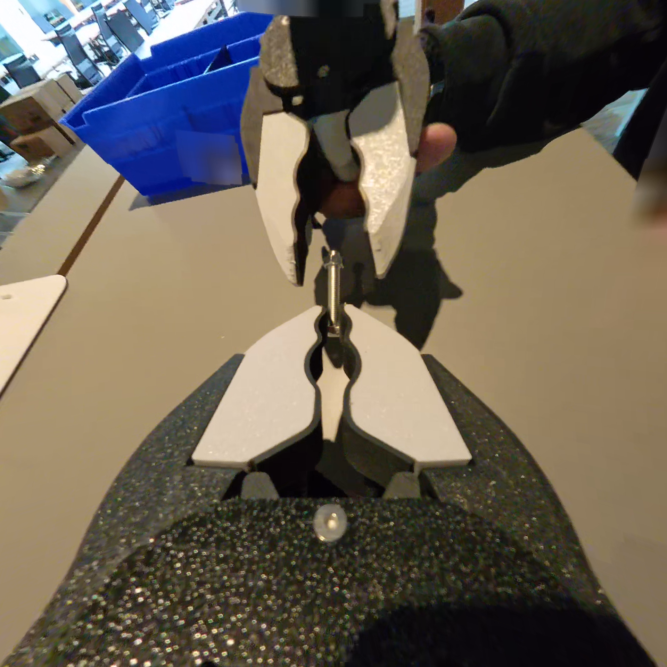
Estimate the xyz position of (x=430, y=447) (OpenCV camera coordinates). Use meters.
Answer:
(0.023, 0.028, 0.067)

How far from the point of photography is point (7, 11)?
4279 mm

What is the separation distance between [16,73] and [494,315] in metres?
5.97

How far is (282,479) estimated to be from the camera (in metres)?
0.07

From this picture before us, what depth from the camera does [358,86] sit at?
0.473ft

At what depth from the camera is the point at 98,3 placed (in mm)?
4221

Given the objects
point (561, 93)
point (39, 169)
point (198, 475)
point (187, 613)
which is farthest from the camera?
point (39, 169)

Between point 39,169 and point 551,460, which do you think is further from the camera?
point 39,169

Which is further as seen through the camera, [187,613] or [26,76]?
[26,76]

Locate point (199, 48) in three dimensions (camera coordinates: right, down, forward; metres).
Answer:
(-0.194, -0.412, 0.405)

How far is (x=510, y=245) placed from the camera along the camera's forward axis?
21.7 cm

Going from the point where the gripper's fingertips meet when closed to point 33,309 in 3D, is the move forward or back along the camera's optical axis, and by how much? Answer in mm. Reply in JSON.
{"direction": "forward", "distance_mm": 174}

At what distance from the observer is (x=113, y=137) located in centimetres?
32.1

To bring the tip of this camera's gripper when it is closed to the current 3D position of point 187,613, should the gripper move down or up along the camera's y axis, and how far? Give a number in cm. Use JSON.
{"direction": "down", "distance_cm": 5.0}

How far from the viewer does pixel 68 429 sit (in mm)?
227

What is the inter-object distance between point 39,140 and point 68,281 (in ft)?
8.04

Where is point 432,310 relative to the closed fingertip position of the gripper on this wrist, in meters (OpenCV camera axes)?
(0.073, -0.008, 0.061)

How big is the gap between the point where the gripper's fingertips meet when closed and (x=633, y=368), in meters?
0.17

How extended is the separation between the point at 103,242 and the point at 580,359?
0.51 m

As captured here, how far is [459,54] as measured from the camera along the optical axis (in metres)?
0.21

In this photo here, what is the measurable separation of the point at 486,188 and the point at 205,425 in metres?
0.29

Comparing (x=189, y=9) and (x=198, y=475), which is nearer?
(x=198, y=475)

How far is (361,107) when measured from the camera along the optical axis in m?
0.14

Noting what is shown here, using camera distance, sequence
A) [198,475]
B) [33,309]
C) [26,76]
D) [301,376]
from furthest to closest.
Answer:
[26,76]
[33,309]
[301,376]
[198,475]

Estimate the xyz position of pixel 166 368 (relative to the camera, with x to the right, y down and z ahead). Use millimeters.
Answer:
(-140, 30, 235)

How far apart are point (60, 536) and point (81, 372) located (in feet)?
0.43

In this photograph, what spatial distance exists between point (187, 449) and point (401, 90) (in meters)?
0.17
